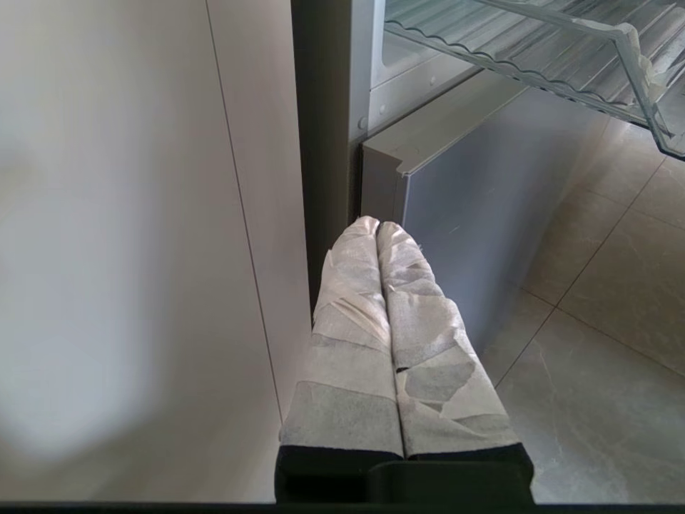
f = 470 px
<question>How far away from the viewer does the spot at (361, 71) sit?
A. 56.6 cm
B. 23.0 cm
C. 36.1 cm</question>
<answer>C</answer>
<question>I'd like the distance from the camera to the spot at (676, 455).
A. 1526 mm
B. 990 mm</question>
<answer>B</answer>
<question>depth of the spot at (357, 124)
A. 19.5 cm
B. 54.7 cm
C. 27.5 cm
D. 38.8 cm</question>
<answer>D</answer>
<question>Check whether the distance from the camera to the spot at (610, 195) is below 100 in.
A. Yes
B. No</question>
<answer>A</answer>
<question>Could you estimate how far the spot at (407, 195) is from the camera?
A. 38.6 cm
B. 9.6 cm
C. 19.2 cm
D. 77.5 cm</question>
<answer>A</answer>
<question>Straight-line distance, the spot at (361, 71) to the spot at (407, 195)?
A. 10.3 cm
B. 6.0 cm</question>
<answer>A</answer>
